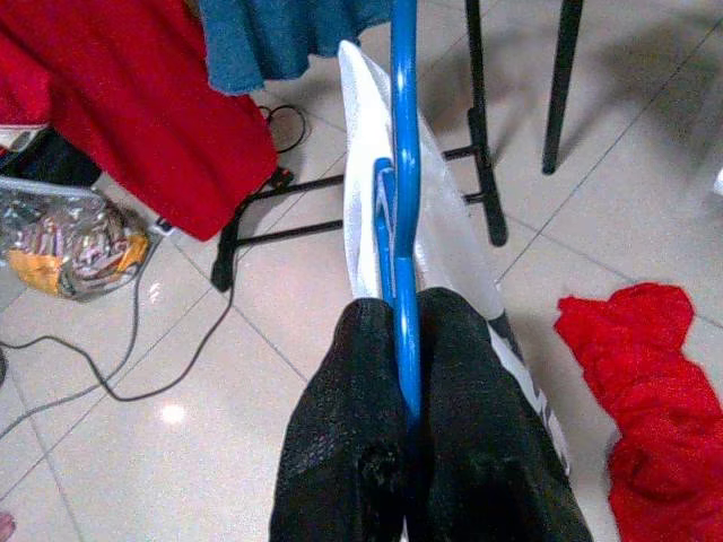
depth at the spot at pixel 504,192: 0.976m.
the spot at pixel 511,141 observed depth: 1.029m.
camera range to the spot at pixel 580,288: 0.848m.
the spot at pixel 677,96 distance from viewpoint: 0.955m.
